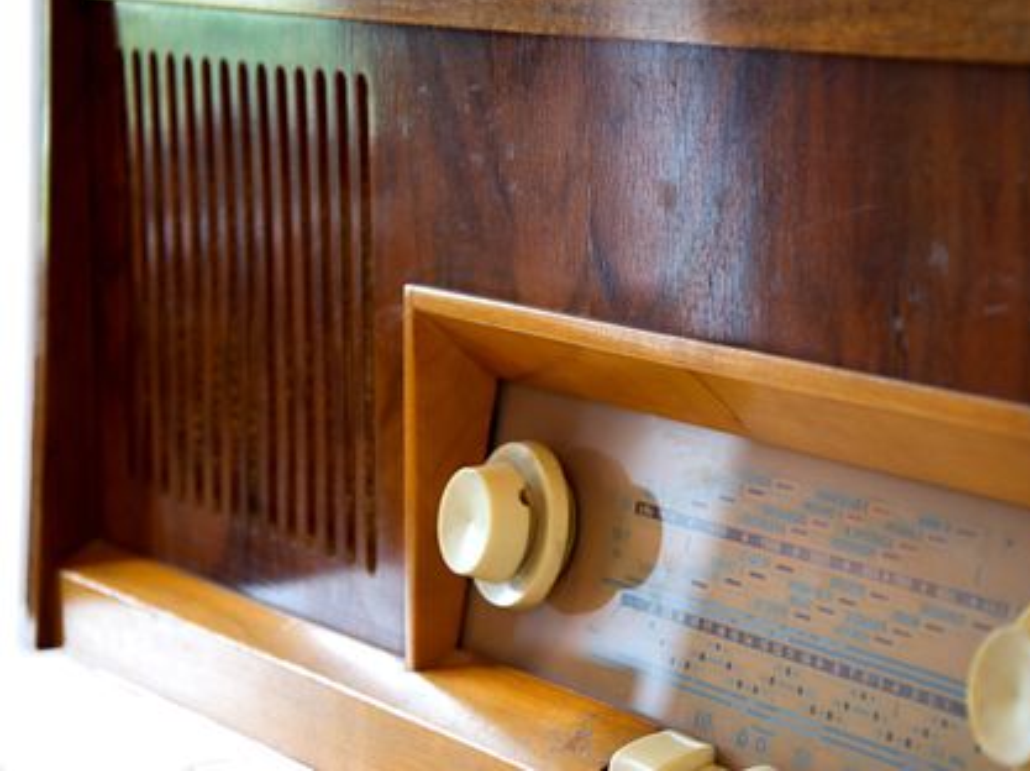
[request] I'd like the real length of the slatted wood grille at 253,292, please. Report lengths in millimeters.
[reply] 144mm
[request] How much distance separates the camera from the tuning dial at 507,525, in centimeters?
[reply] 77.9cm
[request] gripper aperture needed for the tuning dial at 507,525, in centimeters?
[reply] 4.4cm
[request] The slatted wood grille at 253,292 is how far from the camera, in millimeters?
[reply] 866mm
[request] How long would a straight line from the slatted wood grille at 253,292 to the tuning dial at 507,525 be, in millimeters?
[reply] 134mm
